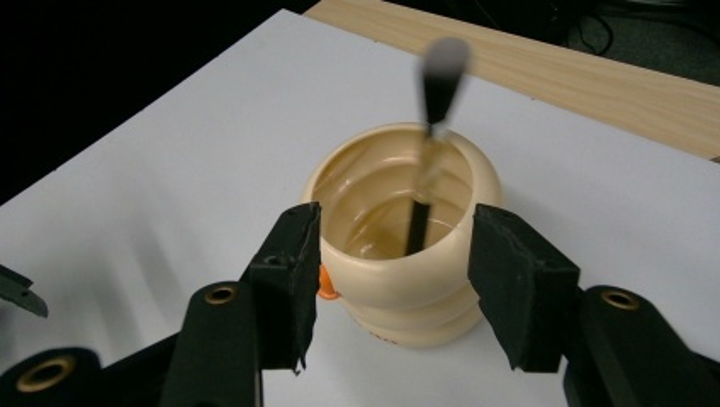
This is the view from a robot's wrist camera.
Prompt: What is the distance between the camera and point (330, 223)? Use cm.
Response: 21.5 centimetres

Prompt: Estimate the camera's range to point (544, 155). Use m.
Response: 0.281 metres

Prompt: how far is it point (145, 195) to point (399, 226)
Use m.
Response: 0.283 metres

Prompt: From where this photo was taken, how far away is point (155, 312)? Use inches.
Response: 11.7 inches

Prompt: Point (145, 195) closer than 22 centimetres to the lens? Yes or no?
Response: no

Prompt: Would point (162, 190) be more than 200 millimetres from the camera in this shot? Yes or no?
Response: yes

